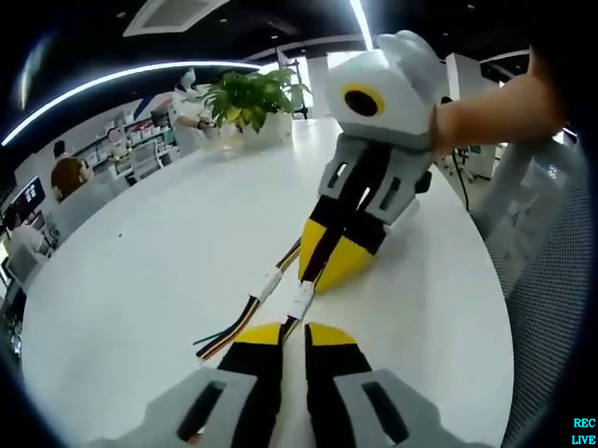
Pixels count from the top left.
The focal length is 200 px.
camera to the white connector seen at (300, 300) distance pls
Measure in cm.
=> 14.7
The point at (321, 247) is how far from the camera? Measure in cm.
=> 15.0
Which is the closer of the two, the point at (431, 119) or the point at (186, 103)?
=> point at (431, 119)
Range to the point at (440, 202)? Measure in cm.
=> 23.8
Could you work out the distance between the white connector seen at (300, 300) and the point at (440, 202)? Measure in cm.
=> 25.5
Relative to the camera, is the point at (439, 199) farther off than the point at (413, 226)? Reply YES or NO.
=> YES
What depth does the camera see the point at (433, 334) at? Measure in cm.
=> 10.2
